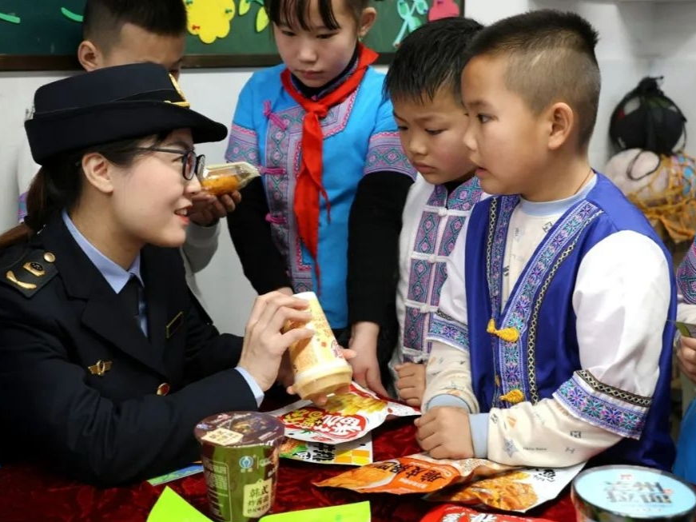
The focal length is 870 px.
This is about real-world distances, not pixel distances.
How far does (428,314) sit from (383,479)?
23.8 inches

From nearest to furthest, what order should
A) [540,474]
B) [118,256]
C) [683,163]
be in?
[540,474] < [118,256] < [683,163]

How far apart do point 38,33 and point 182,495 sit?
151 centimetres

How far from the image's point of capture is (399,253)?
1.85 meters

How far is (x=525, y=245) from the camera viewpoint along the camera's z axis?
1.41 meters

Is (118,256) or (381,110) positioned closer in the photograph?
(118,256)

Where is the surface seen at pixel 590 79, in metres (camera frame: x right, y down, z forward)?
(0.39, -0.29, 1.40)

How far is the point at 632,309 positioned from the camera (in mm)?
1228

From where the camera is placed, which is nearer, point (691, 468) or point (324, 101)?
point (691, 468)

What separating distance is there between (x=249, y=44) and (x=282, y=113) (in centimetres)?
72

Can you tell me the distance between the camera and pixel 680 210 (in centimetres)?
350

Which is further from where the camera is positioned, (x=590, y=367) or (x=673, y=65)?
(x=673, y=65)

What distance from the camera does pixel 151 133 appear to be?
1.40m

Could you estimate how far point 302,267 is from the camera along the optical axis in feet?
6.98

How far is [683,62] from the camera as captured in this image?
152 inches

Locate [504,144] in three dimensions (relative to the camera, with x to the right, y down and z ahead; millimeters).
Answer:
(246, -183, 1362)

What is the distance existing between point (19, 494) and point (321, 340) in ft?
1.61

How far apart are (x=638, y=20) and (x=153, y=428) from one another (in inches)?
132

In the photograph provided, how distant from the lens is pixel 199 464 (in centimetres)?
130

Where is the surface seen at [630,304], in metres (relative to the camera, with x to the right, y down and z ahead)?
(0.40, 0.06, 1.23)

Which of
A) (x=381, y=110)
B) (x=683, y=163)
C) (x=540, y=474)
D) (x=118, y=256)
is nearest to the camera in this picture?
(x=540, y=474)

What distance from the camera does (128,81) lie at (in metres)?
1.38

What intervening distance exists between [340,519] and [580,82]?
776 millimetres
